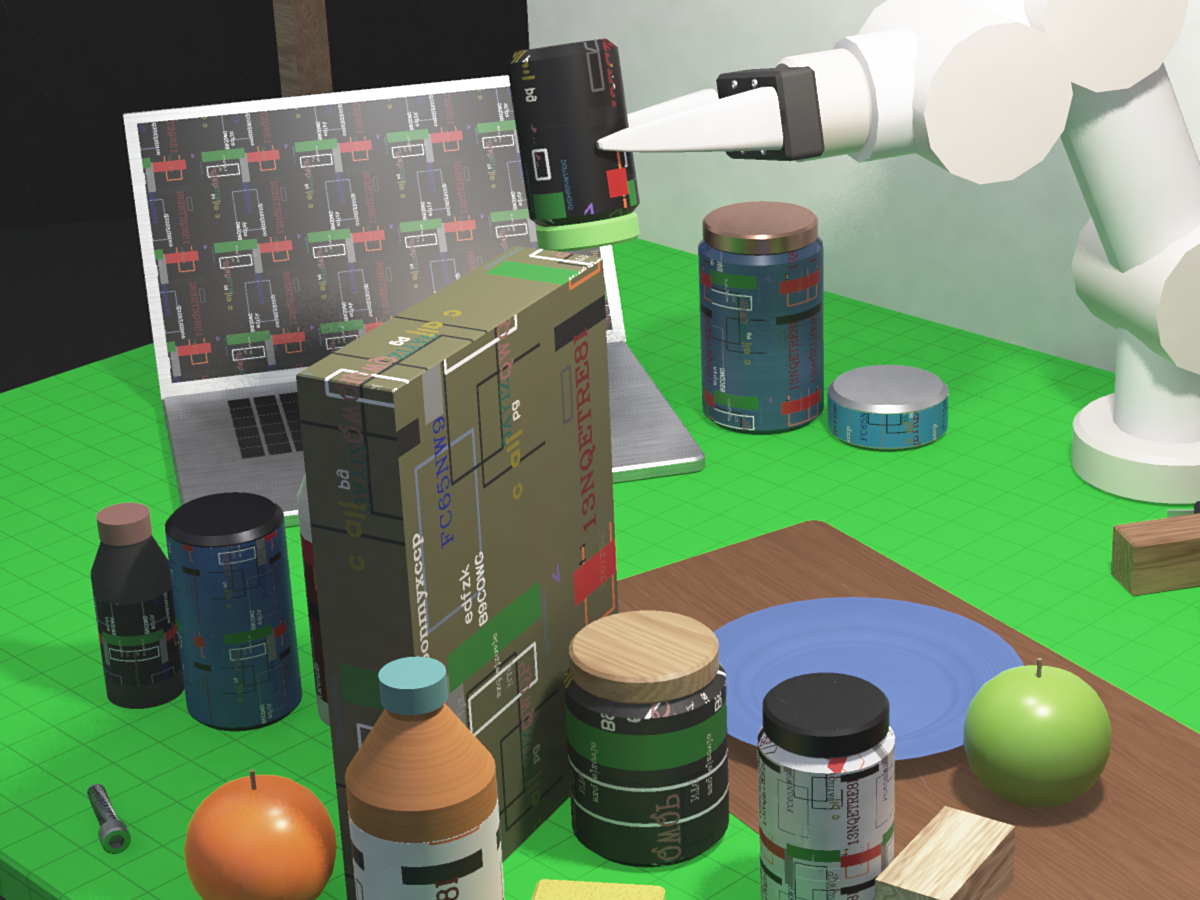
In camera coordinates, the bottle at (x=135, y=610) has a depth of 1.38m.
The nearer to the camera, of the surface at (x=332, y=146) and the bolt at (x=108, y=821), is the bolt at (x=108, y=821).
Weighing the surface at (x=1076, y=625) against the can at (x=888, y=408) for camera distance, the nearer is the surface at (x=1076, y=625).
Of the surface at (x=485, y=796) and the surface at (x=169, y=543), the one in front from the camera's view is the surface at (x=485, y=796).
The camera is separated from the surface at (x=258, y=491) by 1.65m.
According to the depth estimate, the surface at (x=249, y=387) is 1.83m from the camera.
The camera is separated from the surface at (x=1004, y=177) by 1.46m.
